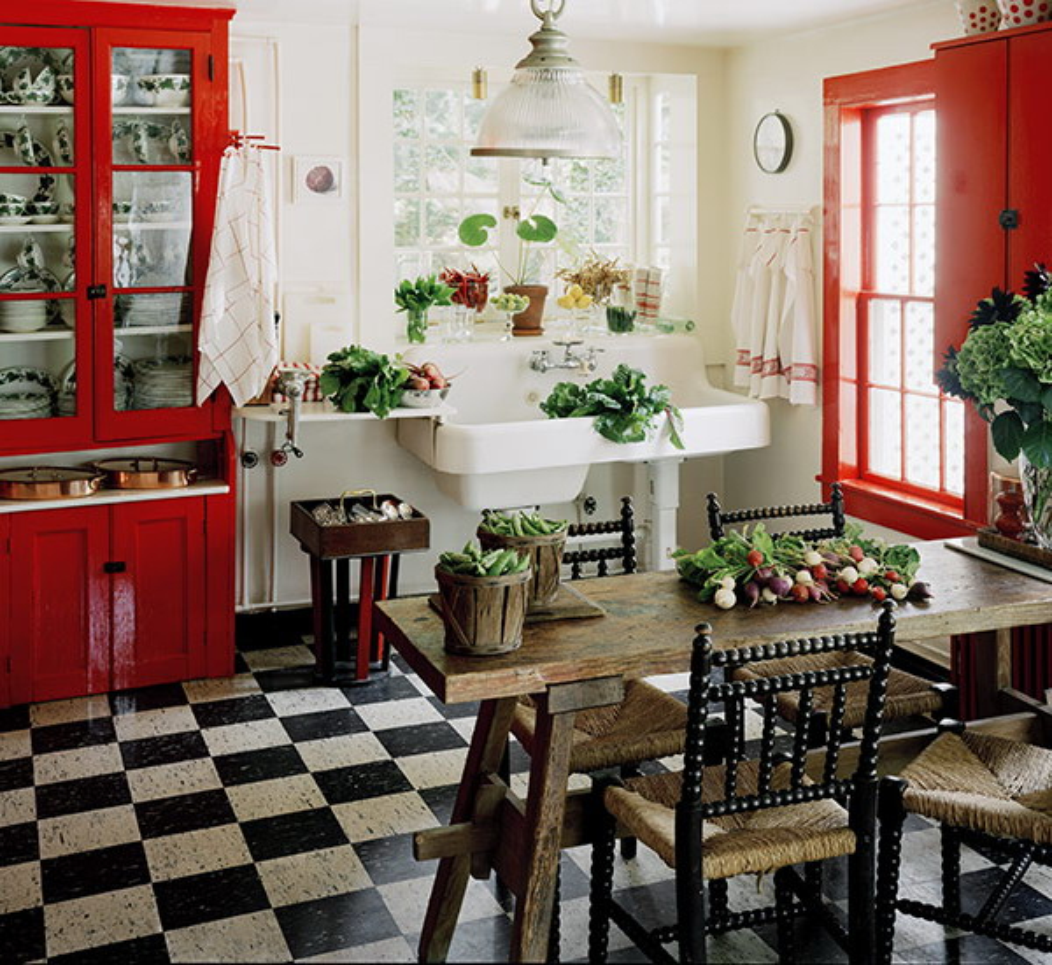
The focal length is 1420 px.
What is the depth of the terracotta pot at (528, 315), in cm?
685.5
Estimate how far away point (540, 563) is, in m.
3.502
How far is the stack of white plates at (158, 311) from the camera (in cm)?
548.8
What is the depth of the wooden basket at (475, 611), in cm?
318.0
